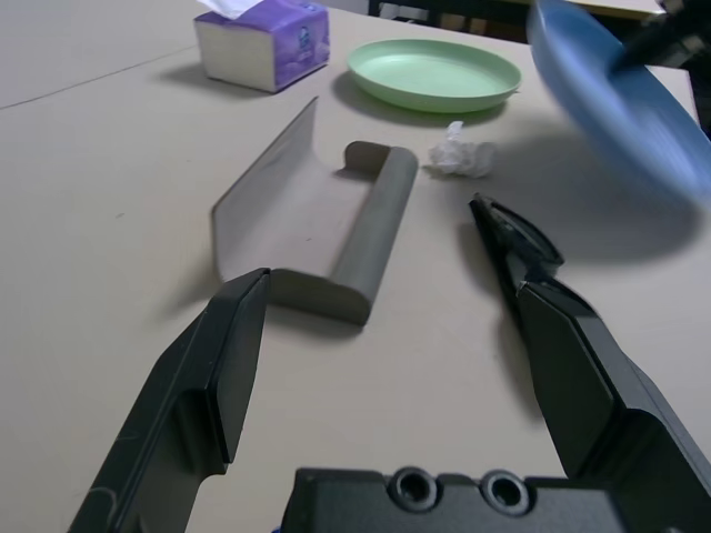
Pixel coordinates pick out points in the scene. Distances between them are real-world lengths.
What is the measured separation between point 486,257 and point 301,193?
138 mm

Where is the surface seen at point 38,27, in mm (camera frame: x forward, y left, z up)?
(561, 407, 310)

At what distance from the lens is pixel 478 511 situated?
0.056m

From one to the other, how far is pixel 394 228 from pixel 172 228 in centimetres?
14.1

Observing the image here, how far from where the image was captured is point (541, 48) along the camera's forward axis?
29.9 centimetres

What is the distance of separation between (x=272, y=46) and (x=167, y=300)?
313mm

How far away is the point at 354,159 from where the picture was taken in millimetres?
347

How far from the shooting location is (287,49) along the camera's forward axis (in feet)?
1.482

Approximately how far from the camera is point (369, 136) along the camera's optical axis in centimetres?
40.4

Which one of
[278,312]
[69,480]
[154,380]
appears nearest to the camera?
[154,380]

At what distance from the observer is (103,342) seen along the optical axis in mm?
204

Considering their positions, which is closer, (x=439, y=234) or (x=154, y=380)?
(x=154, y=380)

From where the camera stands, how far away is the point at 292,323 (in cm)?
23.2

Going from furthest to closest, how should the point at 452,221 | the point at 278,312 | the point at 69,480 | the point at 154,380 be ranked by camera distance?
the point at 452,221, the point at 278,312, the point at 69,480, the point at 154,380

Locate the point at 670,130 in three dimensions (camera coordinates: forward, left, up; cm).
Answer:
(36.1, -26.0, 11.4)

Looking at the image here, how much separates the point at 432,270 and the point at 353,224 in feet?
0.213

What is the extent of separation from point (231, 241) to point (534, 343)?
18.3cm

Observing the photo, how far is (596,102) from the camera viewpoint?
0.922ft

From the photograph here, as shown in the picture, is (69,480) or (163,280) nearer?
(69,480)

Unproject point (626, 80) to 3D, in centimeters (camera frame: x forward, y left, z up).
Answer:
(37.9, -23.5, 16.4)

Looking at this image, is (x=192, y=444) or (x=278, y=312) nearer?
(x=192, y=444)

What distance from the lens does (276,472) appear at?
0.554 feet

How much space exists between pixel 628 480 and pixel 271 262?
0.707 feet
